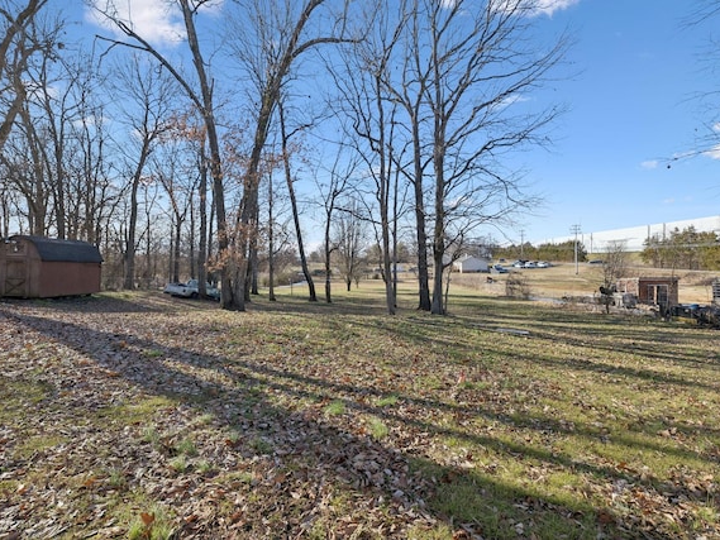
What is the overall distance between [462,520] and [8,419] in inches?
195

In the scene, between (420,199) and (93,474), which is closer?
(93,474)

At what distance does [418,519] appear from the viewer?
304 cm

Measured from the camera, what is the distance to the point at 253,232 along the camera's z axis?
16119 millimetres

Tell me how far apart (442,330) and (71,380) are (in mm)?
9093

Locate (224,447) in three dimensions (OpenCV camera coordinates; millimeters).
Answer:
(-1369, 1796, 4043)

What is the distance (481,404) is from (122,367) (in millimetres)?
5705

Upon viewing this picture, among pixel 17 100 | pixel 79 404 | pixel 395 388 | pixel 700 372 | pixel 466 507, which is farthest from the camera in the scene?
pixel 17 100

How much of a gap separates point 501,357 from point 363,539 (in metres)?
6.75

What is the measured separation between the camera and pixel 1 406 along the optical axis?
4860mm

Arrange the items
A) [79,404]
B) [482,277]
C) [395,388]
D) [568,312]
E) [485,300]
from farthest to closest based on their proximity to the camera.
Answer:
[482,277] > [485,300] > [568,312] > [395,388] > [79,404]

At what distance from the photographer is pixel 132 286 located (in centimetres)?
2876

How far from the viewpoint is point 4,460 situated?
368 centimetres

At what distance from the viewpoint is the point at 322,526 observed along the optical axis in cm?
294

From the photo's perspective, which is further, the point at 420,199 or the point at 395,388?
the point at 420,199

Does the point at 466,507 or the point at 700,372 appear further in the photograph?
the point at 700,372

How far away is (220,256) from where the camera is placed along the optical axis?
15248 mm

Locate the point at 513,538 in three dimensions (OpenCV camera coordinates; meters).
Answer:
(1.12, 1.96, 2.85)

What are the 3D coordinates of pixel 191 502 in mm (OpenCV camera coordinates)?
(-1326, 1839, 3157)

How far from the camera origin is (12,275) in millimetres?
16007

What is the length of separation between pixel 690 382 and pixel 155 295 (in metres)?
25.2

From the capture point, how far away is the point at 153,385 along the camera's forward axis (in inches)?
231

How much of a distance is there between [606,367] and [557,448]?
512 cm
